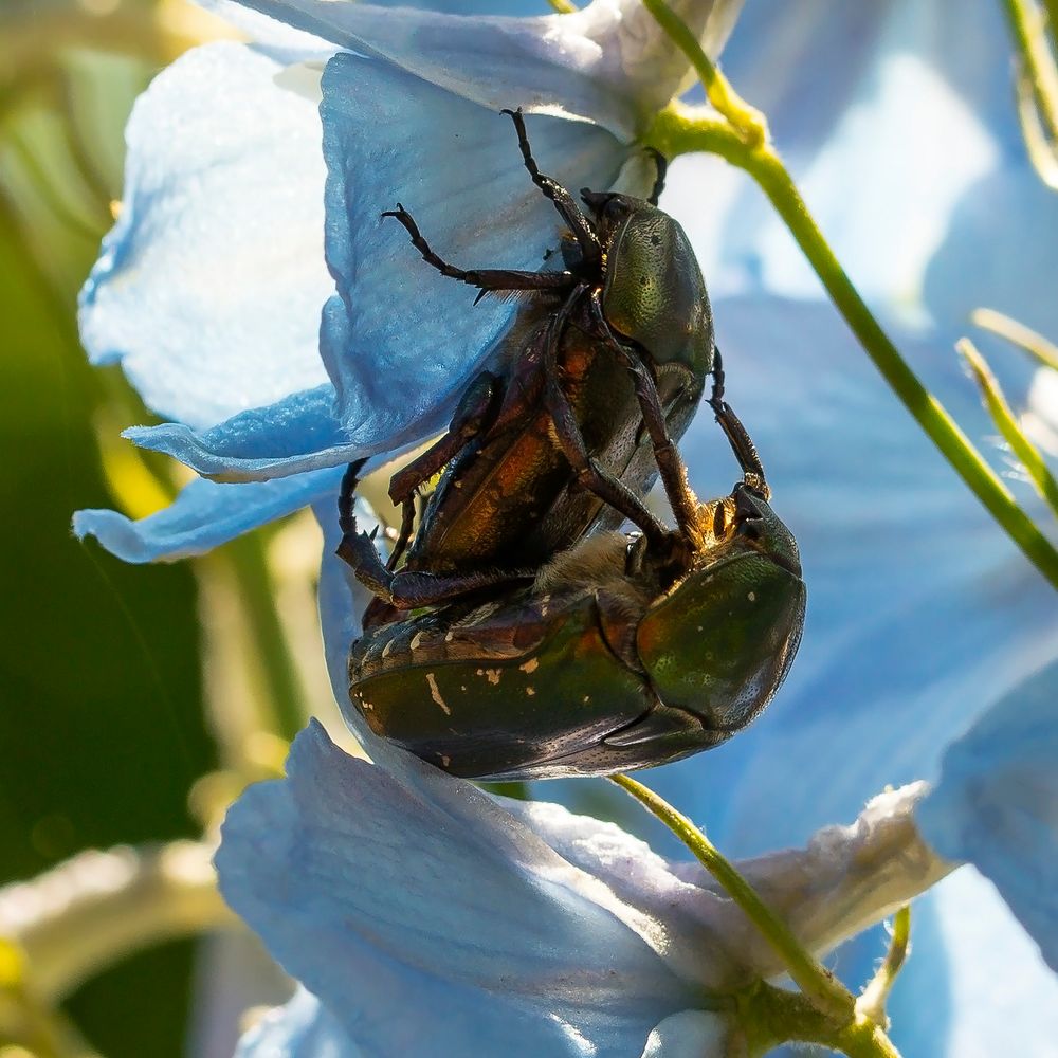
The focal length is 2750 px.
- sensor-to-green flower stem at pixel (752, 908) distance (centimeters): 10
- the mating beetle pair at pixel (535, 559) z-depth (centimeters): 11
- the green metallic beetle at pixel (555, 407) vs the spot at pixel (839, 350) farther: spot at pixel (839, 350)
- point-to-point distance the green flower stem at pixel (752, 908)–the green metallic beetle at pixel (555, 407) (centimeters): 2
